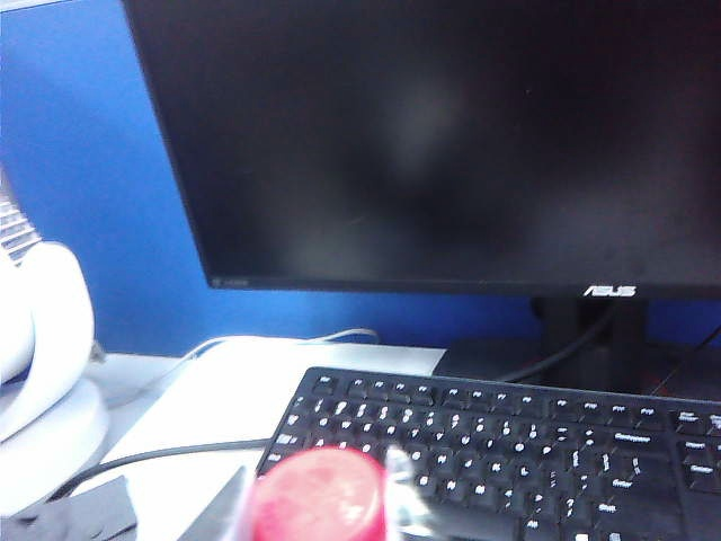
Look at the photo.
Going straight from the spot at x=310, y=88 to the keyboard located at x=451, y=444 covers 27.2 centimetres.
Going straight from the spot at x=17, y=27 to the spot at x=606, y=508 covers 71.2 centimetres.
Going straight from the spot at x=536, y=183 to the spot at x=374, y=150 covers 10.6 centimetres.
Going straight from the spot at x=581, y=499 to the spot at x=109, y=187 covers 57.7 centimetres.
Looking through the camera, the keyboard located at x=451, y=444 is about 38.3 centimetres away.
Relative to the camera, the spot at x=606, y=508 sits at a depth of 32.4 centimetres.
